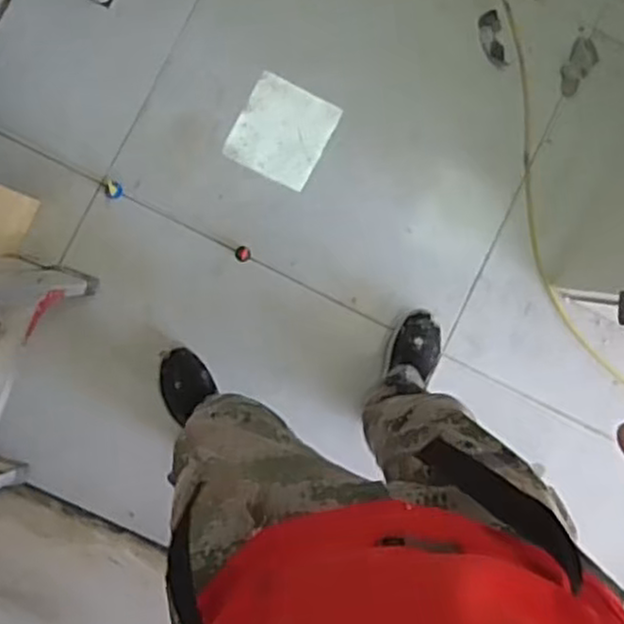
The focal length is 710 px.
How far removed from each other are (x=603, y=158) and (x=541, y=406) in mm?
578

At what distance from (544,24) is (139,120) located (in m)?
0.91

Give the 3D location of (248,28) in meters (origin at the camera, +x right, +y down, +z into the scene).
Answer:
(-0.133, -0.592, 1.417)

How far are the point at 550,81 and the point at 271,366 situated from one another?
0.88 metres

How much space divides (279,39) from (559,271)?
0.82 meters

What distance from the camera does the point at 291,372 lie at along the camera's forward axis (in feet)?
4.83

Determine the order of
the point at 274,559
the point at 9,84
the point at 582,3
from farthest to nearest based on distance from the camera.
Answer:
the point at 582,3, the point at 9,84, the point at 274,559

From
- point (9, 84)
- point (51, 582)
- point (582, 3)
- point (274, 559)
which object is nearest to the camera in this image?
point (274, 559)

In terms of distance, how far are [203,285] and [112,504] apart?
47.0 centimetres

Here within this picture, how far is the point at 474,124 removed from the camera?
151.8 cm

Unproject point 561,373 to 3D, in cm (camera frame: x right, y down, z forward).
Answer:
(53.7, 12.8, 157.7)

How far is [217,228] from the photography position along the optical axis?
56.66 inches

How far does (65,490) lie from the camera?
1.41 meters

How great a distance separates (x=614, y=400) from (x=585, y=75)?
71.3 cm

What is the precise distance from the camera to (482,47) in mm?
1502

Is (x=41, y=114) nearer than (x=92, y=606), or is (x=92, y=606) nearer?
(x=92, y=606)

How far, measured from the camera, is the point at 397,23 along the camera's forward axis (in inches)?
58.08

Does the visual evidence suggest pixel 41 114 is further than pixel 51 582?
Yes

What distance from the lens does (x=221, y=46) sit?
1413 millimetres

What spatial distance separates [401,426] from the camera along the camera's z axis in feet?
3.40

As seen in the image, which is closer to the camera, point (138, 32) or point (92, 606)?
point (92, 606)

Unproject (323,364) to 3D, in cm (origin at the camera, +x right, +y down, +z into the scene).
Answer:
(2.3, 10.4, 148.3)

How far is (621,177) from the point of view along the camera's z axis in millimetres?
1618
